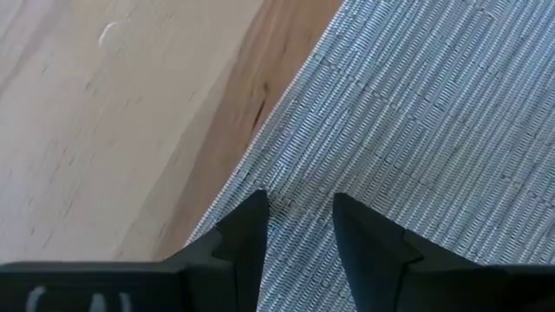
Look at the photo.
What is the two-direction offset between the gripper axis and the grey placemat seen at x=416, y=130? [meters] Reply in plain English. To center the grey placemat seen at x=416, y=130 on the tool axis, the gripper moves 0.05 m to the right and 0.03 m up.
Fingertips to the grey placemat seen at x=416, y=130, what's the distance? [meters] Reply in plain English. From the fingertips, the distance to the grey placemat seen at x=416, y=130 comes to 0.06 m.
